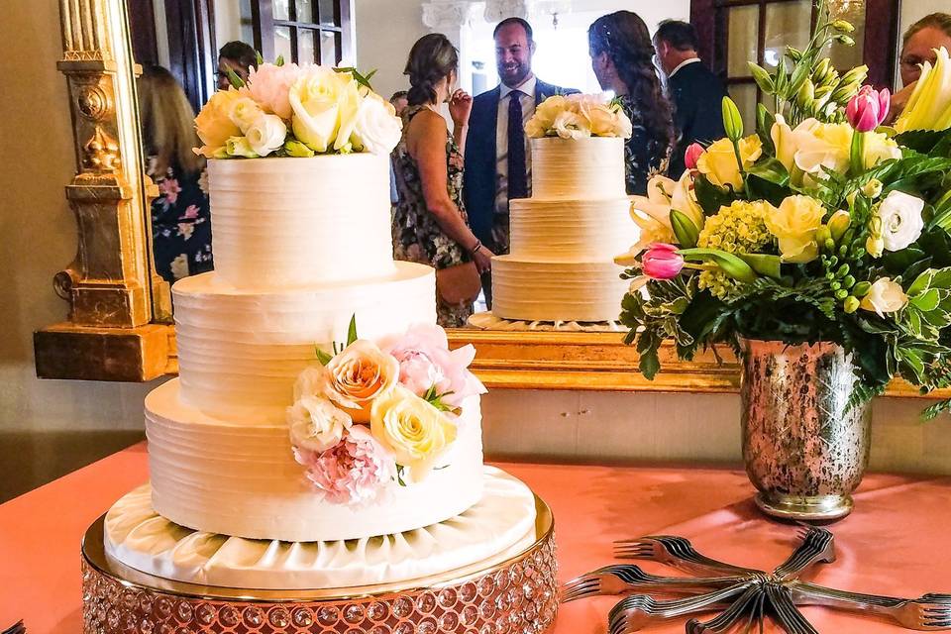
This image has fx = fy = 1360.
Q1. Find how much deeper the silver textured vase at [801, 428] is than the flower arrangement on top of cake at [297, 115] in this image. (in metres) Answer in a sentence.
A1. The distance from the camera to the silver textured vase at [801, 428] minus the distance to the flower arrangement on top of cake at [297, 115] comes out to 0.25 m.

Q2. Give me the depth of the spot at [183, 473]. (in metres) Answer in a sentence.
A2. From the lens, the spot at [183, 473] is about 1.20 m away.

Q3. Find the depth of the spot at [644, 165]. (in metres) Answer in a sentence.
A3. The spot at [644, 165] has a depth from the camera of 1.62 m.

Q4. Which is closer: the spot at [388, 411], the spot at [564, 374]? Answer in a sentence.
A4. Of the spot at [388, 411] and the spot at [564, 374], nearest the camera position is the spot at [388, 411].

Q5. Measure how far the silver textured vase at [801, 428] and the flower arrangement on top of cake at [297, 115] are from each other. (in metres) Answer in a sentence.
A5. The segment joining the silver textured vase at [801, 428] and the flower arrangement on top of cake at [297, 115] has a length of 0.62 m.

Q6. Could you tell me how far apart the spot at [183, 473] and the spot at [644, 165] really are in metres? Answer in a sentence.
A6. Taking depth into account, the spot at [183, 473] and the spot at [644, 165] are 0.69 m apart.

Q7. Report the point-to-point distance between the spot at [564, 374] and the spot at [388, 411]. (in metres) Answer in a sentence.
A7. Measured point to point, the spot at [564, 374] and the spot at [388, 411] are 0.59 m apart.

